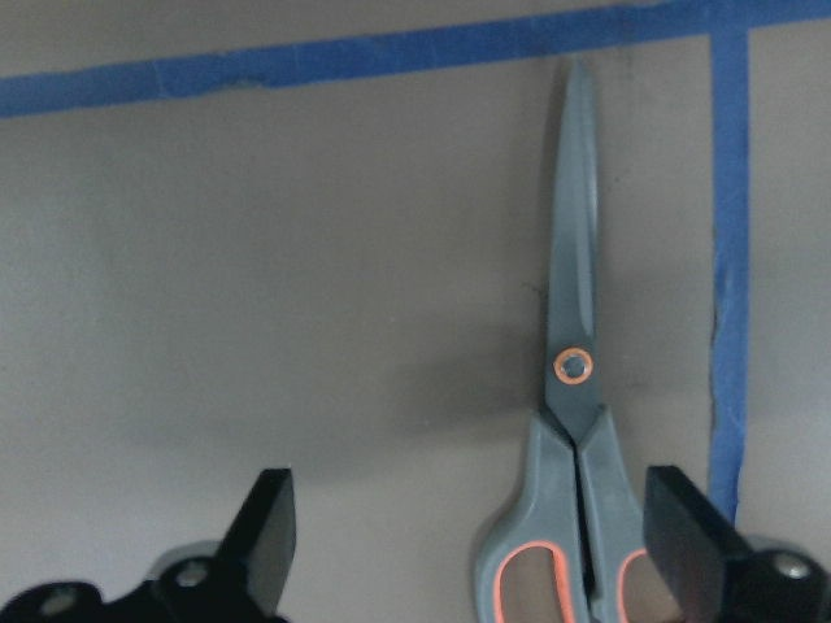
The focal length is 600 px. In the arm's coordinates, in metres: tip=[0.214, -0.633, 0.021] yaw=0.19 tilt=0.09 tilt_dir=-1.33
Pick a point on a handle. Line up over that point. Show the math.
Handle: at (543, 519)
Where the gripper would land: (460, 494)
Gap right in the image ~ 0.023 m
Gap up in the image ~ -0.006 m
Image right, in the arm's axes = (cos(yaw), sin(yaw)) = (cos(0.19), sin(0.19)) = (0.982, 0.189)
Image up, in the arm's axes = (-sin(yaw), cos(yaw)) = (-0.189, 0.982)
Move = gap right * image right + gap up * image up = 0.023 * (0.982, 0.189) + (-0.006) * (-0.189, 0.982) = (0.024, -0.002) m
Goal = tip + move = (0.214, -0.633) + (0.024, -0.002) = (0.238, -0.635) m
Length of the move = sqrt(0.024**2 + (-0.002)**2) = 0.024 m
Lined up before the move (within 0.02 m)? 0.024 >= 0.02, so no
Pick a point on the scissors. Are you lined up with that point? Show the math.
Scissors: at (575, 509)
Where the gripper would land: (460, 494)
Gap right in the image ~ 0.034 m
Gap up in the image ~ -0.003 m
Image right, in the arm's axes = (cos(yaw), sin(yaw)) = (cos(0.19), sin(0.19)) = (0.982, 0.189)
Image up, in the arm's axes = (-sin(yaw), cos(yaw)) = (-0.189, 0.982)
Move = gap right * image right + gap up * image up = 0.034 * (0.982, 0.189) + (-0.003) * (-0.189, 0.982) = (0.034, 0.003) m
Goal = tip + move = (0.214, -0.633) + (0.034, 0.003) = (0.248, -0.630) m
Length of the move = sqrt(0.034**2 + 0.003**2) = 0.034 m
Lined up (within 0.02 m)? 0.034 >= 0.02, so no
